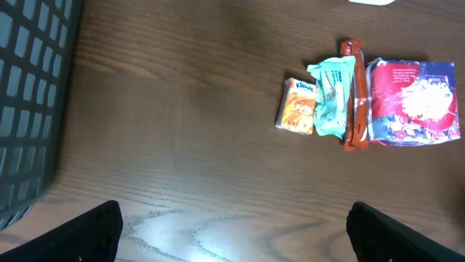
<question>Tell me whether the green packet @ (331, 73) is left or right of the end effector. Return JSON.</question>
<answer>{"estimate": "right"}</answer>
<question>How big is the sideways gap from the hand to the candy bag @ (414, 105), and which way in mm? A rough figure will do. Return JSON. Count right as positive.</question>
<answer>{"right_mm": 258}</answer>
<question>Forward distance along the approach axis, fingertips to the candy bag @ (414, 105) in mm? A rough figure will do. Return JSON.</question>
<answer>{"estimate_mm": 246}</answer>
